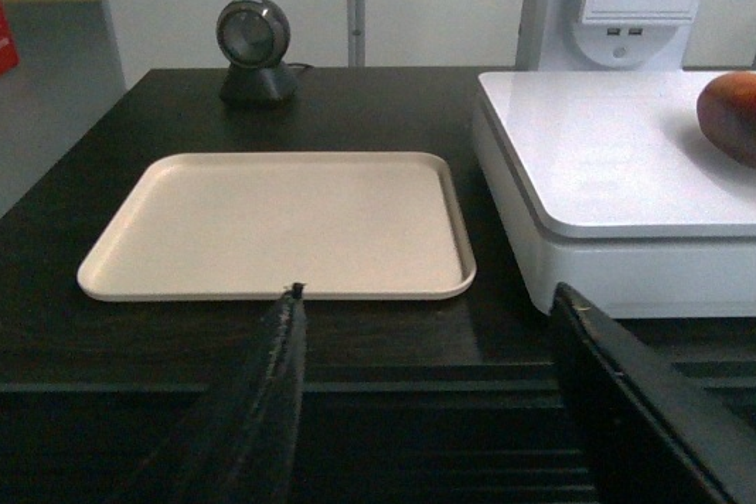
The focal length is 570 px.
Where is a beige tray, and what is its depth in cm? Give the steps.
Position in the image: (357, 225)
Endpoints: (108, 227), (463, 225)
Apparent size = √((463 - 108)² + (227 - 225)²) = 355 px
Real size ≈ 30.1 cm
Depth = focal length · real size / apparent size = 570 · 30.1 / 355 = 48.3 cm
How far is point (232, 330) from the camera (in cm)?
39.4
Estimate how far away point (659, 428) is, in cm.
6.8
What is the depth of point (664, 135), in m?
0.452
